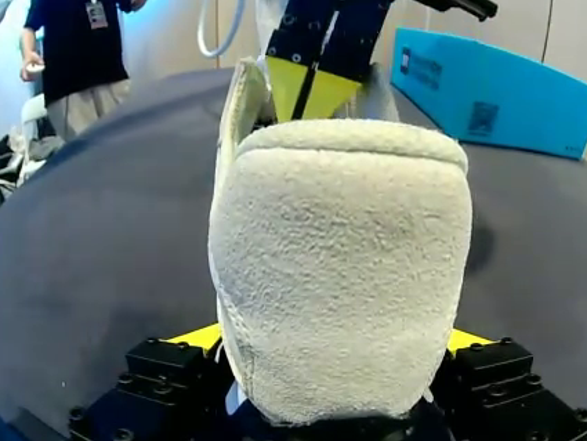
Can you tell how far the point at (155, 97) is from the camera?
57.0 cm
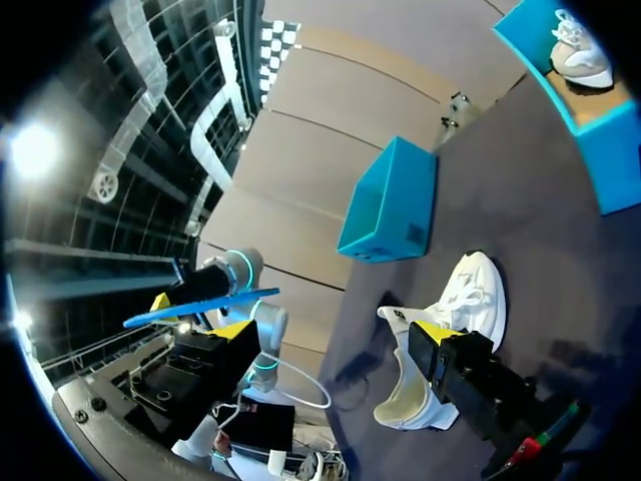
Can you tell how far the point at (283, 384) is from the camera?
178.5 cm
